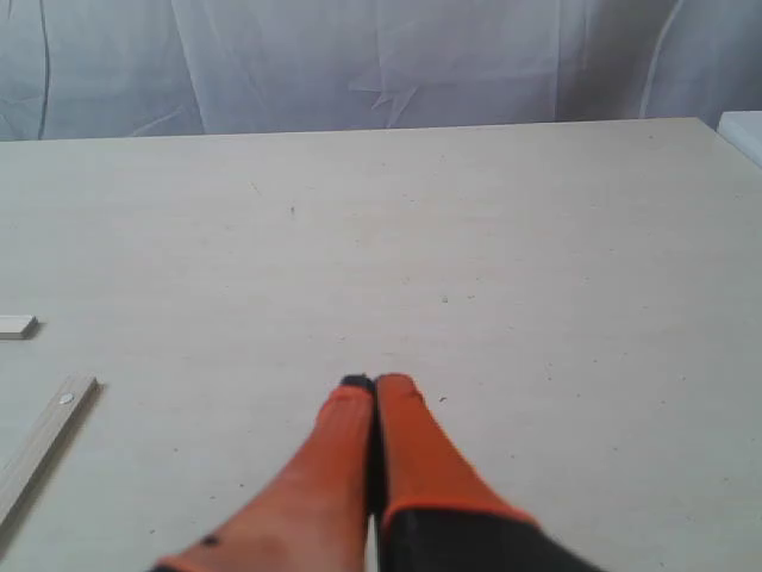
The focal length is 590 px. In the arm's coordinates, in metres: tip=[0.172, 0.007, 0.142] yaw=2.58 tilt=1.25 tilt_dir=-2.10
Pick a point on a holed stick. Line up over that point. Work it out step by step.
Holed stick: at (43, 442)
Spot straight below the gripper: below the picture
Error right in the picture ≈ -0.196 m
Error up in the picture ≈ 0.119 m
Picture right, in the arm's axes = (cos(yaw), sin(yaw)) = (cos(2.58), sin(2.58)) = (-0.846, 0.533)
Picture up, in the arm's axes = (-sin(yaw), cos(yaw)) = (-0.533, -0.846)
Move = error right × picture right + error up × picture up = -0.196 × (-0.846, 0.533) + 0.119 × (-0.533, -0.846) = (0.102, -0.205) m
New position = tip + move = (0.172, 0.007) + (0.102, -0.205) = (0.274, -0.198) m
Length of the move = √(0.102² + (-0.205)²) = 0.229 m
Lined up before moving (within 0.02 m)? 0.229 ≥ 0.02, so no
